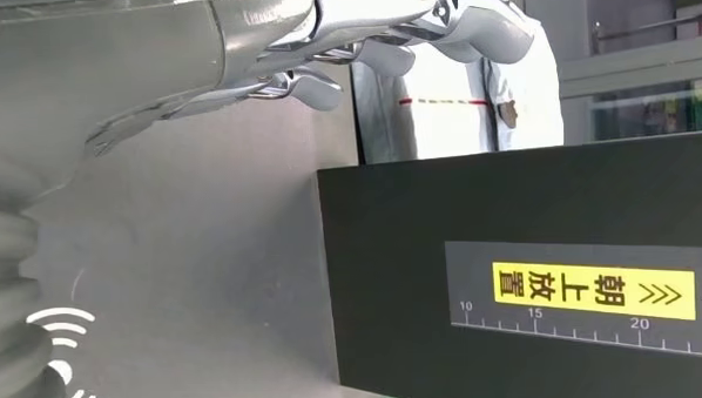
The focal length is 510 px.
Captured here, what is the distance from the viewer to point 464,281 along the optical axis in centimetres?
24.3

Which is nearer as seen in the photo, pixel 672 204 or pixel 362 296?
pixel 672 204

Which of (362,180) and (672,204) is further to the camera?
(362,180)

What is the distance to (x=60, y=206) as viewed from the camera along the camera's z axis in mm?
190

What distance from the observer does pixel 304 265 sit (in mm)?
287

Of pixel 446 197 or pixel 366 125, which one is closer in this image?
pixel 446 197

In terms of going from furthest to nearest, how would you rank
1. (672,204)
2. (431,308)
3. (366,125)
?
(366,125)
(431,308)
(672,204)

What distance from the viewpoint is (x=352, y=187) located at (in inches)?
11.13

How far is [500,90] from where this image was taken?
1.309ft

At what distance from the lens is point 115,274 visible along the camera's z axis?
20.4 cm

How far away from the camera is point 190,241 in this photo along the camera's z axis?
23.2 centimetres

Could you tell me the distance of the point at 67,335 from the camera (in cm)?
19.0

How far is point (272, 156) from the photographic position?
27.4cm

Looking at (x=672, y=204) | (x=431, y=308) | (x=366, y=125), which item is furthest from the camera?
(x=366, y=125)

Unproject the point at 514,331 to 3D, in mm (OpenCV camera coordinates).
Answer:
(76, 61, 229)

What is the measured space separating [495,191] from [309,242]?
11.4 cm

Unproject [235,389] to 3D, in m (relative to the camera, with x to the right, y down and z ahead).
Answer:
(-0.055, 0.092, 0.247)

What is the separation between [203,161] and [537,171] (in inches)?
5.92

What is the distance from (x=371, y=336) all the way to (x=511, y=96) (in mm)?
230

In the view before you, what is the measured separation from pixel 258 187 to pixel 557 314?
0.156m

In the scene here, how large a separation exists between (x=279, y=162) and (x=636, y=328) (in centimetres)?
18.8

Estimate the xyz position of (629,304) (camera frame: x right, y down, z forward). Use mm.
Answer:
(112, 43, 195)

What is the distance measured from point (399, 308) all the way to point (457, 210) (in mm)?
65
